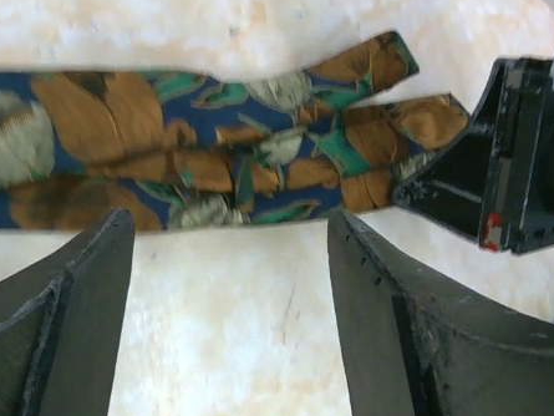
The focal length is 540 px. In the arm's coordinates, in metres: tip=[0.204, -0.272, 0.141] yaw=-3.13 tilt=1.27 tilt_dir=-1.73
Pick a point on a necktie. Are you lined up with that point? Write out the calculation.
Necktie: pixel (166, 147)
Spot straight below the gripper: (100, 276)
Gap right in the picture ≈ 0.026 m
Gap up in the picture ≈ 0.067 m
Picture right, in the arm's axes = (cos(yaw), sin(yaw)) = (cos(-3.13), sin(-3.13)) = (-1.000, -0.012)
Picture up, in the arm's axes = (-sin(yaw), cos(yaw)) = (0.012, -1.000)
Move = gap right · picture right + gap up · picture up = 0.026 · (-1.000, -0.012) + 0.067 · (0.012, -1.000) = (-0.025, -0.067) m
New position = tip + move = (0.204, -0.272) + (-0.025, -0.067) = (0.179, -0.339) m
Distance to move = √((-0.025)² + (-0.067)²) = 0.072 m
Lined up (within 0.02 m)? 0.072 ≥ 0.02, so no
